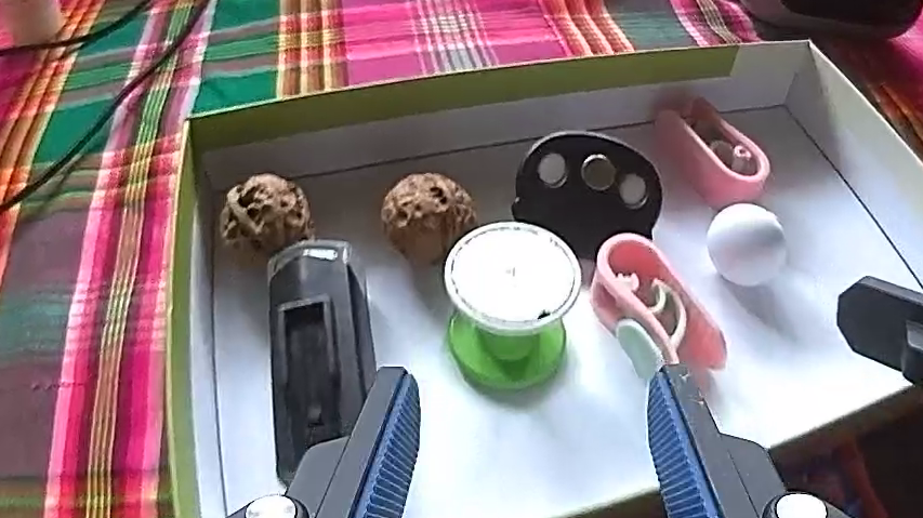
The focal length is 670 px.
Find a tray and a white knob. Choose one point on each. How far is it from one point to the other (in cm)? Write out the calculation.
Tray: at (847, 118), depth ≈ 24.0 cm
White knob: at (747, 242), depth ≈ 19.8 cm
Difference across the image ≈ 7.4 cm
Depth difference = 24.0 - 19.8 = 4.2 cm
Straight-line distance = sqrt(difference across the image^2 + depth difference^2) = sqrt(7.4^2 + 4.2^2) = 8.5 cm
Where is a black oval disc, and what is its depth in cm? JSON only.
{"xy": [588, 185], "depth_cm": 20.6}
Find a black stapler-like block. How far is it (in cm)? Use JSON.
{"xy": [314, 345], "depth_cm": 15.9}
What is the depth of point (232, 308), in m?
0.186
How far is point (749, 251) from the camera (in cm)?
19.9
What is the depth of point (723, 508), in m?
0.078
